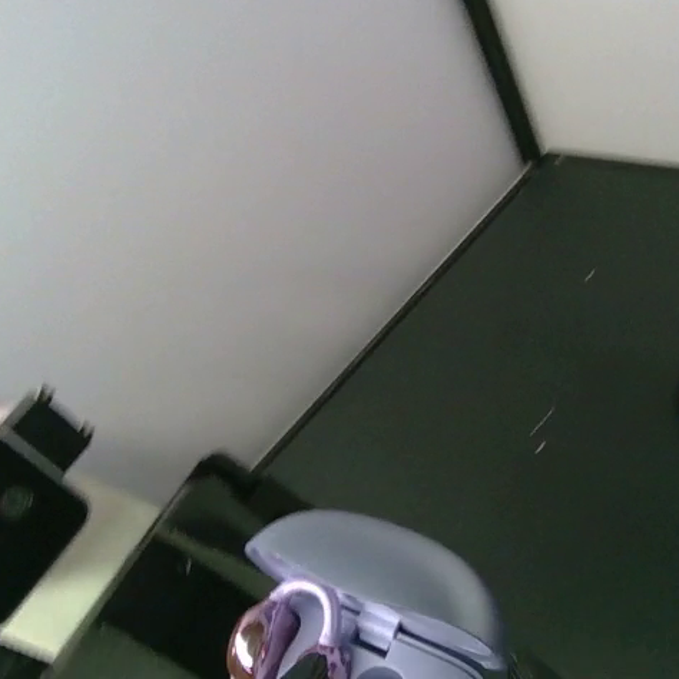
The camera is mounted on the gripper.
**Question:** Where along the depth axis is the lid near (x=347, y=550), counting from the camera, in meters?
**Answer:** Estimated at 0.132 meters.

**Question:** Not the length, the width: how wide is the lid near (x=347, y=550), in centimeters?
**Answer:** Just about 1.6 centimeters.

